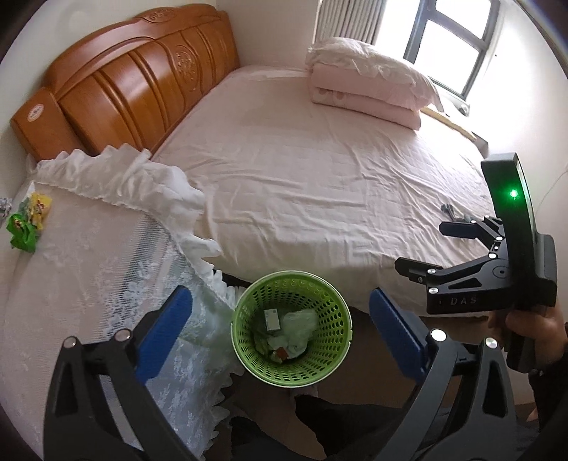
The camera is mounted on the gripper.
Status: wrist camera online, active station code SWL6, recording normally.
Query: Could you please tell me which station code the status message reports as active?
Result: The active station code is SWL6.
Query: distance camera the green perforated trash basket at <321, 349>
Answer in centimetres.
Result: 53
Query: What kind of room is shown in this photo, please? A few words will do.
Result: A bedroom
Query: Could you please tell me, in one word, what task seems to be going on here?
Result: Tidying
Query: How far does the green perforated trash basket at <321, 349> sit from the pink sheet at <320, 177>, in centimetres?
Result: 53
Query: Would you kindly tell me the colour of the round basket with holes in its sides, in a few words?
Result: Light green
